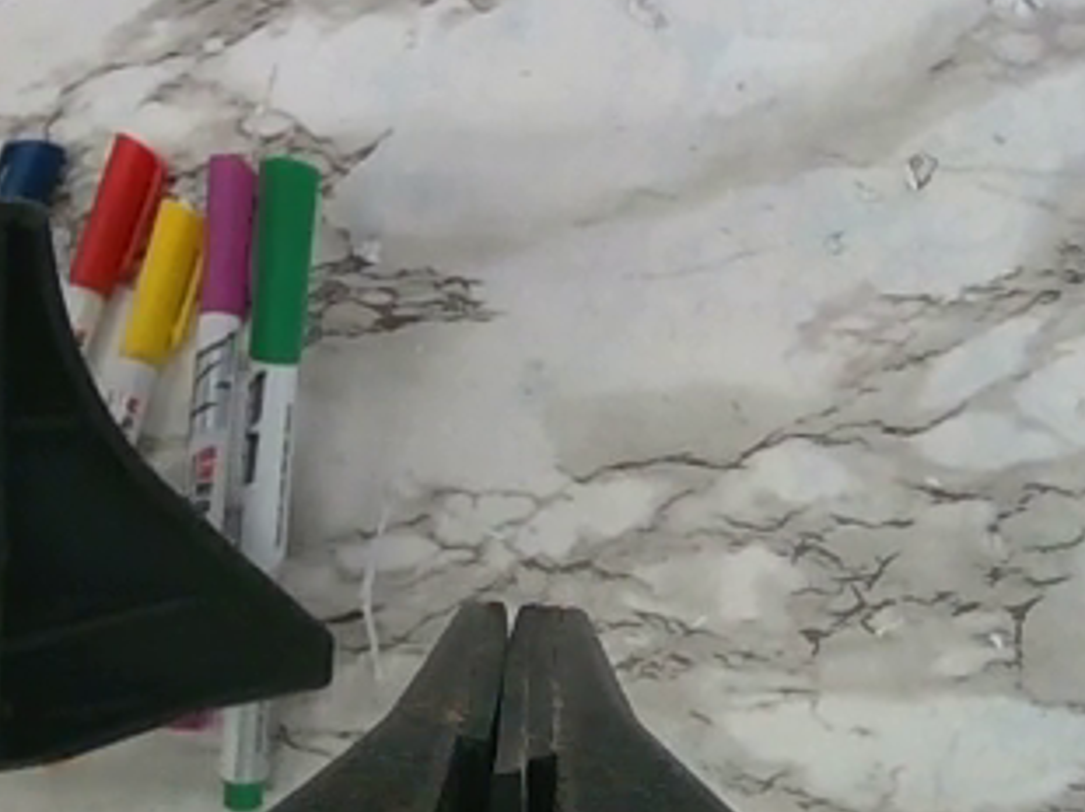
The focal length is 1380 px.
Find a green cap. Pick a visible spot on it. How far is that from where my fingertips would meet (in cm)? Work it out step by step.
Where the fingertips would meet: pixel (517, 631), depth ≈ 14.9 cm
Green cap: pixel (288, 183), depth ≈ 32.9 cm
Forward = object depth − fingertip depth = 32.9 − 14.9 = 18.0 cm
Right of the fingertips ≈ -6.3 cm
Down from the fingertips ≈ -8.4 cm
Straight-line distance = √(forward² + right² + down²) = √(18.0² + (-6.3)² + (-8.4)²) = 20.8 cm
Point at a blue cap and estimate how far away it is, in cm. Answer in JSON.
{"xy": [33, 166], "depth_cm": 36.0}
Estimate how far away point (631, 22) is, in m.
0.332
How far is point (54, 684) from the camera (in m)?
0.253
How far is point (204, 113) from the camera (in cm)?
36.0
